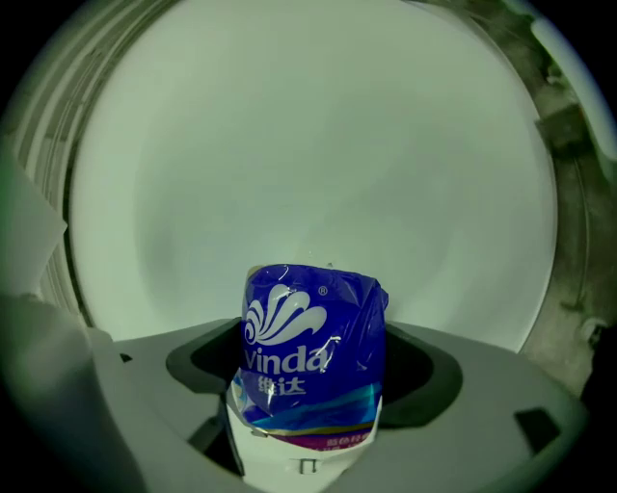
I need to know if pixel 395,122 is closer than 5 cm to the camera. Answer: No.
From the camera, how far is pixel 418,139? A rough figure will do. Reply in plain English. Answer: Along the camera's viewing axis, pixel 418,139 is 12 cm out.
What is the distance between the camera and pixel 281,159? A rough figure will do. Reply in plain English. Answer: The camera sees pixel 281,159 at a depth of 14 cm.
